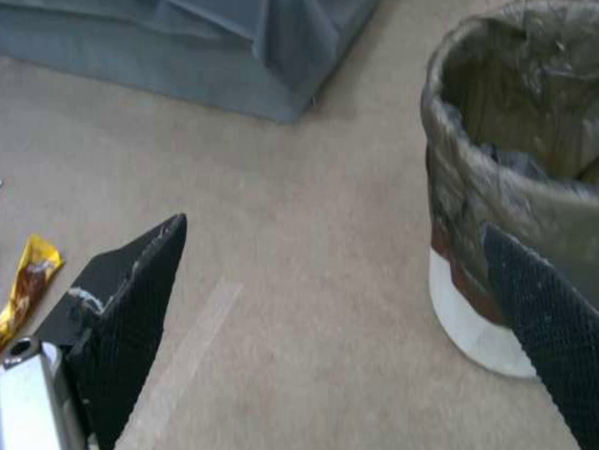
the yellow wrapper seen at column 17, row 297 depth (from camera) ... 621 mm
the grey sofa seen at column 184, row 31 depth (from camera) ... 739 mm
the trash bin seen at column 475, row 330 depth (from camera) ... 427 mm
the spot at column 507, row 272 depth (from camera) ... 107 mm
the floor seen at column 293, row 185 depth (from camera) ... 720 mm
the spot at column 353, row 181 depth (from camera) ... 699 mm
